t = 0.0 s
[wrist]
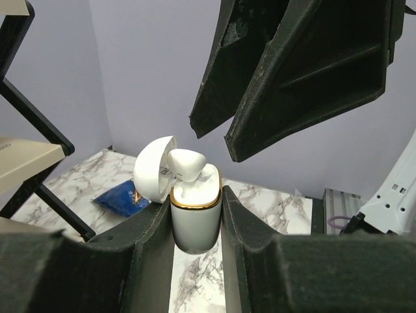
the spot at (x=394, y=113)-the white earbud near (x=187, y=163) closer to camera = white earbud near (x=187, y=163)
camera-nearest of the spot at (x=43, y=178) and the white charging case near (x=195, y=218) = white charging case near (x=195, y=218)
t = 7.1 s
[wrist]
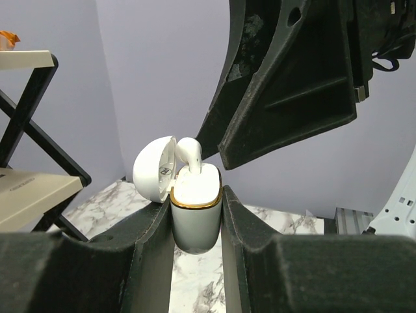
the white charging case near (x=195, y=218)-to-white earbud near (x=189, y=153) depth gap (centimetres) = 3
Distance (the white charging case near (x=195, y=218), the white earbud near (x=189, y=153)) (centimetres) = 4
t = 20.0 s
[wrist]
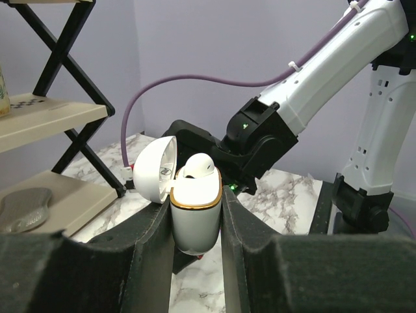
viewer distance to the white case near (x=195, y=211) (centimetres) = 10
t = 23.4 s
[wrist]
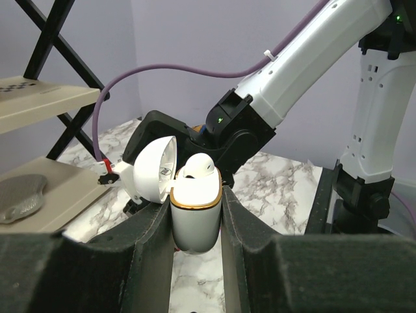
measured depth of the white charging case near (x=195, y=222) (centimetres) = 10
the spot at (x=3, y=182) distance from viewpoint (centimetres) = 54
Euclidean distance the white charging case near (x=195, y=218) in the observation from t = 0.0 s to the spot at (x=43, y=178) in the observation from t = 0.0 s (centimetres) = 48
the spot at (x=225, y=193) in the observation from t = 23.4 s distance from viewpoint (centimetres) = 13
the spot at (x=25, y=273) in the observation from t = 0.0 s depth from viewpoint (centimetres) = 3
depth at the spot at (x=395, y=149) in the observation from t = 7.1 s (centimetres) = 61
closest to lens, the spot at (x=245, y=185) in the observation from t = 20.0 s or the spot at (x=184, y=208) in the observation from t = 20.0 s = spot at (x=184, y=208) in the observation from t = 20.0 s
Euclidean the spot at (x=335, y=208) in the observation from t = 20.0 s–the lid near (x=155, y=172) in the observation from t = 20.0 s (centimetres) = 63
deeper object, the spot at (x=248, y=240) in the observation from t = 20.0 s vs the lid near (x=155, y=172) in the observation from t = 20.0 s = lid near (x=155, y=172) in the observation from t = 20.0 s
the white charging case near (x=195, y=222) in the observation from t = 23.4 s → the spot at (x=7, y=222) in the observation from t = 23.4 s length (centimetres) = 50
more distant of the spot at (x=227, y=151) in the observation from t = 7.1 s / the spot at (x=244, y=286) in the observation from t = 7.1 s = spot at (x=227, y=151) in the observation from t = 7.1 s
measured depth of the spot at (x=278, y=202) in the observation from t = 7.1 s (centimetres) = 78
